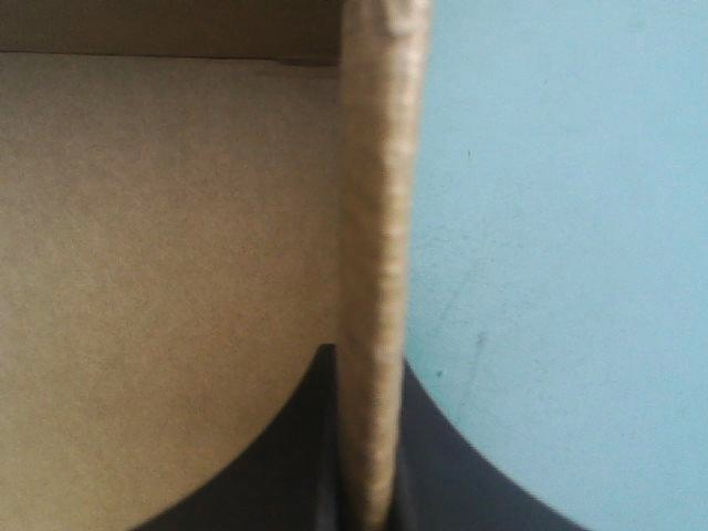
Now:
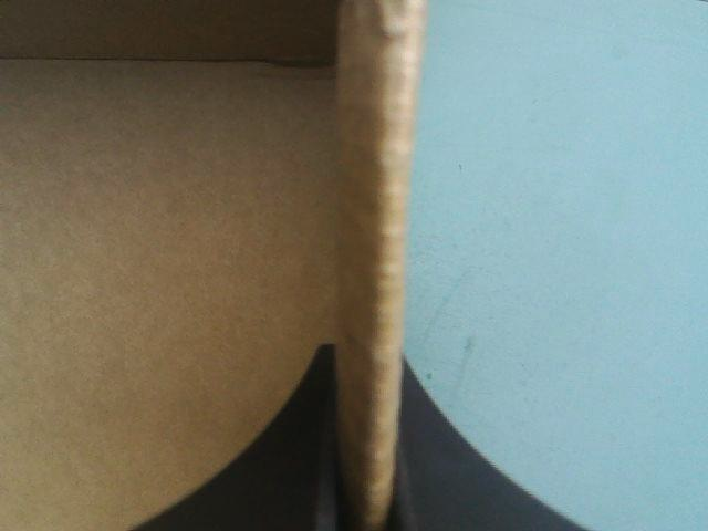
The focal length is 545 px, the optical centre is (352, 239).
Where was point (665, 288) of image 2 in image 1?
[687, 277]
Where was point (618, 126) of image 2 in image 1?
[636, 106]
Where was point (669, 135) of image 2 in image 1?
[691, 115]
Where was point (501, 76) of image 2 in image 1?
[511, 57]
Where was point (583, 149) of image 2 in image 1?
[599, 132]
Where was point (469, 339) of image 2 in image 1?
[481, 334]
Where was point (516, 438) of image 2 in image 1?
[531, 437]
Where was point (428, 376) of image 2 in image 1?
[438, 373]
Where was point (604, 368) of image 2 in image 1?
[623, 363]
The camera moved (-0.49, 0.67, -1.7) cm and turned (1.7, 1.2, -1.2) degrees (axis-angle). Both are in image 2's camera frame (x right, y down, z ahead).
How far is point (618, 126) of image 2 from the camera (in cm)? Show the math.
Same point in image 1: (636, 106)
Lens distortion: small
Without the rotation = (636, 106) rotated by (-1.7, -1.2, 1.2) degrees = (622, 130)
Parallax in x = 622 - 618 = 4 px, too small to triangulate
Depth by eye ~ 45.2 cm
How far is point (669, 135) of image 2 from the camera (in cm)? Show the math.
Same point in image 1: (691, 115)
Lens distortion: small
Without the rotation = (691, 115) rotated by (-1.7, -1.2, 1.2) degrees = (676, 140)
Parallax in x = 676 - 669 = 7 px, too small to triangulate
Depth by eye ~ 44.7 cm
